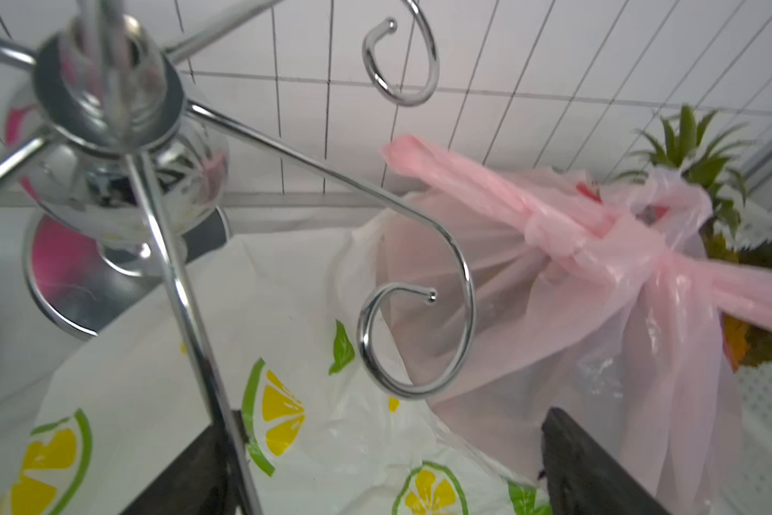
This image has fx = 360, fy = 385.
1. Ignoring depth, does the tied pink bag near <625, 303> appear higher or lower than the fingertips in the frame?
higher
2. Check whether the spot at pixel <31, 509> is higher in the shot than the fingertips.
no
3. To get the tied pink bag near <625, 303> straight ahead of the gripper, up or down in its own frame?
down
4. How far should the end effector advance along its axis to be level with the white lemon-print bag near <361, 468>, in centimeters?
10.5
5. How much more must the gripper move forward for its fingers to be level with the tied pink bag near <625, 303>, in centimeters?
8.4
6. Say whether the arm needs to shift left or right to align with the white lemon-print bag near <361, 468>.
left
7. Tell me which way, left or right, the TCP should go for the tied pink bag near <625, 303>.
right
